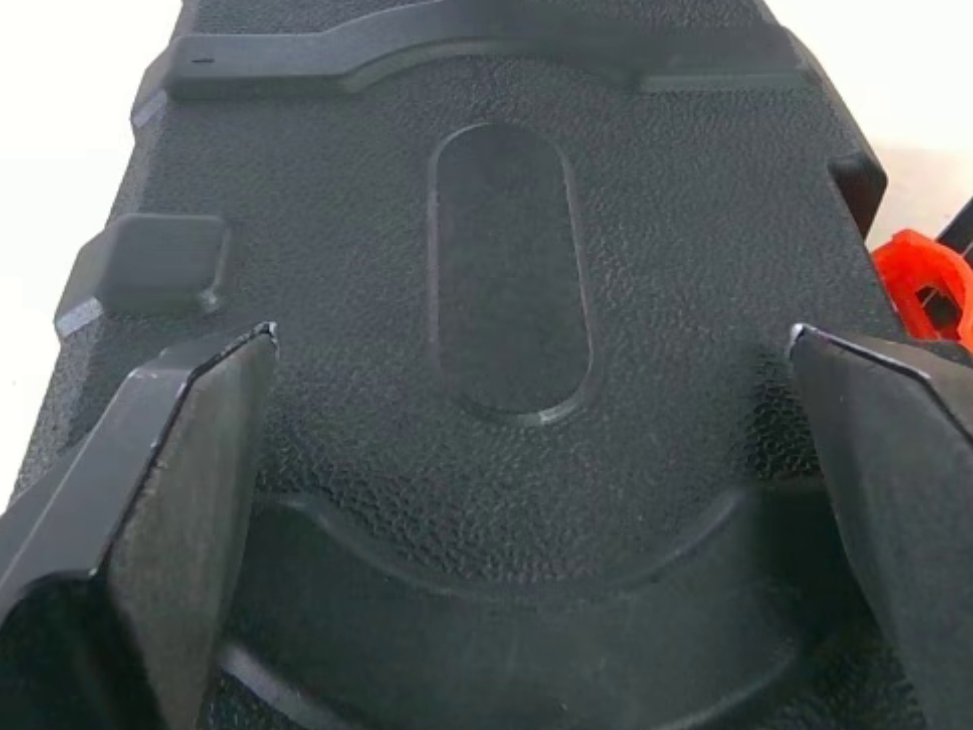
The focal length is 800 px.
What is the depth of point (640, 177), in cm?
12.4
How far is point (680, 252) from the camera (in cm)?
11.5
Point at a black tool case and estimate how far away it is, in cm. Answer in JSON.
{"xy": [509, 169], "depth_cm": 12.3}
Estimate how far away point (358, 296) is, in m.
0.109
